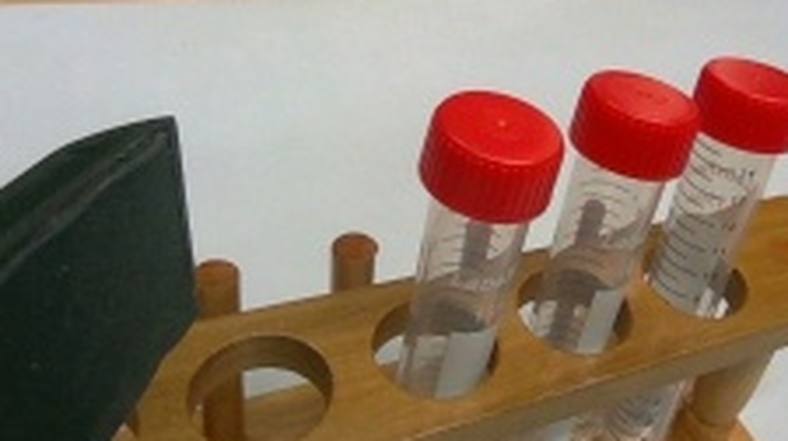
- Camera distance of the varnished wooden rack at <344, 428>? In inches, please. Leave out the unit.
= 4.8
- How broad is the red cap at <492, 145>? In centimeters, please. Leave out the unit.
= 1.9
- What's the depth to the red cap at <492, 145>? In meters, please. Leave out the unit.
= 0.111
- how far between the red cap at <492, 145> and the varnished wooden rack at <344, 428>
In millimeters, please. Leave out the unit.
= 53
